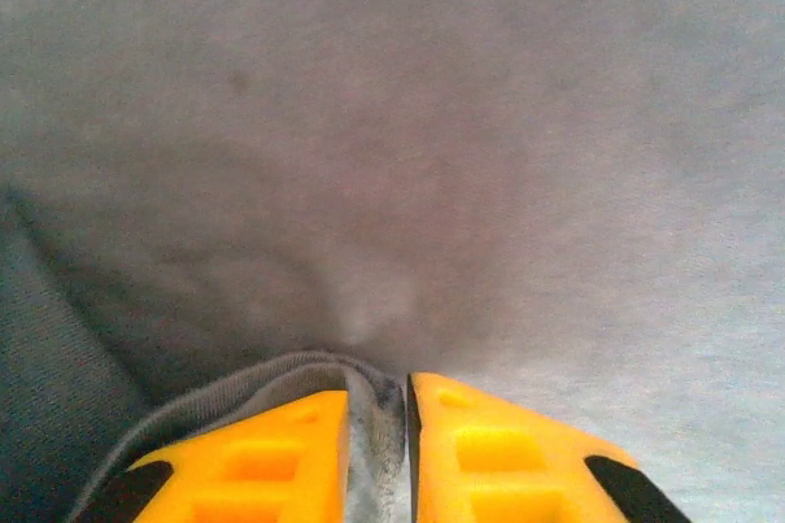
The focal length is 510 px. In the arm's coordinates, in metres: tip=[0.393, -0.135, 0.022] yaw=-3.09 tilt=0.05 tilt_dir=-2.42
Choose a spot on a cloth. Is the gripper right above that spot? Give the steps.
Cloth: pixel (375, 421)
Going straight down, the gripper lands at: (377, 401)
Offset right in the picture ≈ 0.000 m
Offset up in the picture ≈ -0.002 m
Picture right, in the arm's axes = (cos(yaw), sin(yaw)) = (cos(-3.09), sin(-3.09)) = (-0.999, -0.052)
Picture up, in the arm's axes = (-sin(yaw), cos(yaw)) = (0.052, -0.999)
Move = offset right × picture right + offset up × picture up = 0.000 × (-0.999, -0.052) + (-0.002) × (0.052, -0.999) = (0.000, 0.002) m
New position = tip + move = (0.393, -0.135) + (0.000, 0.002) = (0.393, -0.133) m
Length of the move = √(0.000² + 0.002²) = 0.002 m
Lined up (within 0.02 m)? 0.002 < 0.02, so yes
